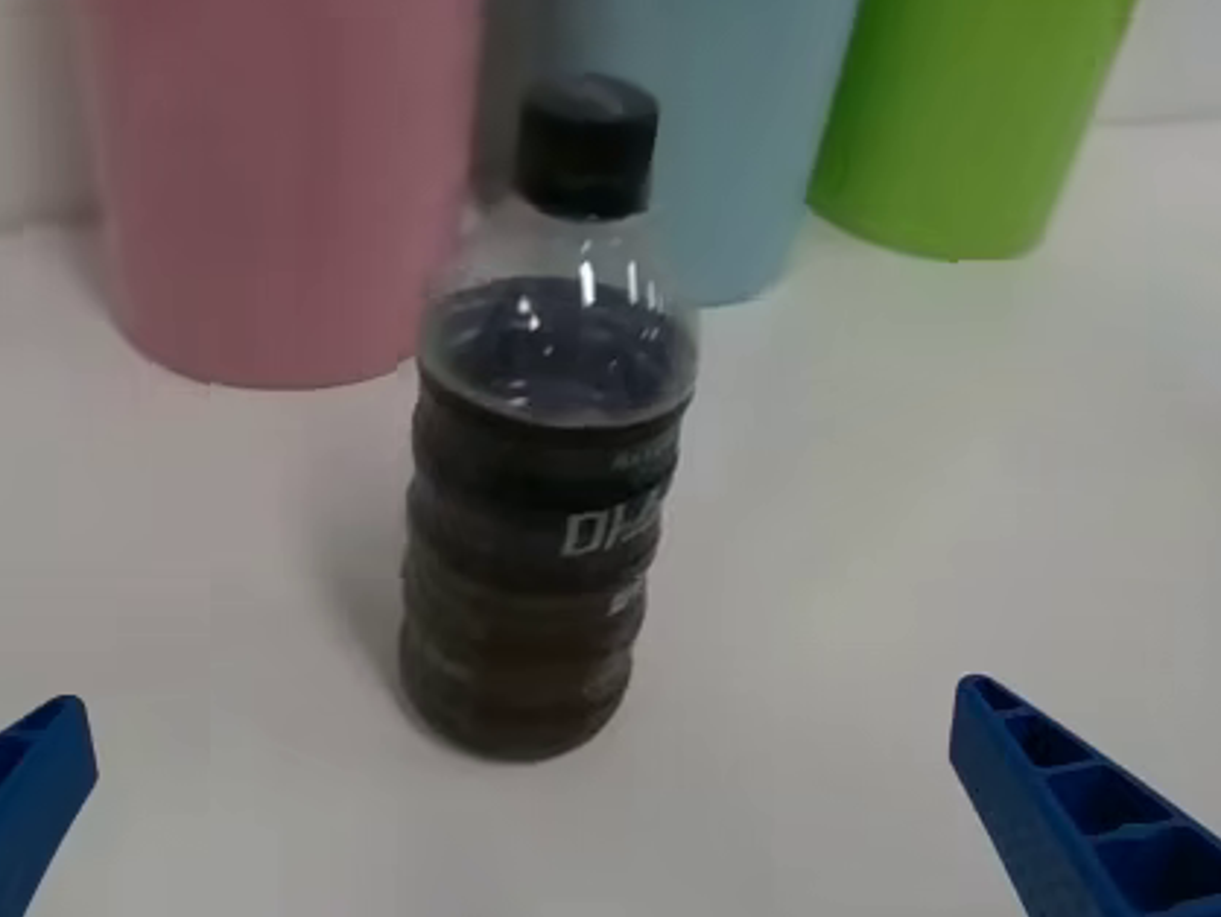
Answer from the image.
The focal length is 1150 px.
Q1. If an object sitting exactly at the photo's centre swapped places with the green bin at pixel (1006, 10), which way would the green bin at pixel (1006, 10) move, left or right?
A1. left

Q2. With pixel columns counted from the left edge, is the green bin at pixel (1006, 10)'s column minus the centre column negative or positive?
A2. positive

